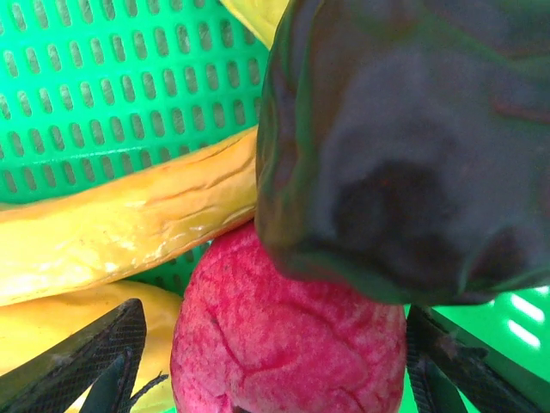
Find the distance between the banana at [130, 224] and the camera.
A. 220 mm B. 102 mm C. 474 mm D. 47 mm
B
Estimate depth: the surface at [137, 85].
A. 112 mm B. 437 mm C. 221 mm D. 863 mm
A
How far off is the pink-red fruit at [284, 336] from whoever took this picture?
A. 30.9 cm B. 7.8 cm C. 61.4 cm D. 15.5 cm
B
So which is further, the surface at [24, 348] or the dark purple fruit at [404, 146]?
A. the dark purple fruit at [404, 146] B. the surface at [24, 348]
B
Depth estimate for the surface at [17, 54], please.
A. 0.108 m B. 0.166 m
A
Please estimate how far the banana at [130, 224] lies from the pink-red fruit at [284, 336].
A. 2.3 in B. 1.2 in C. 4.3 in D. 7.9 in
A
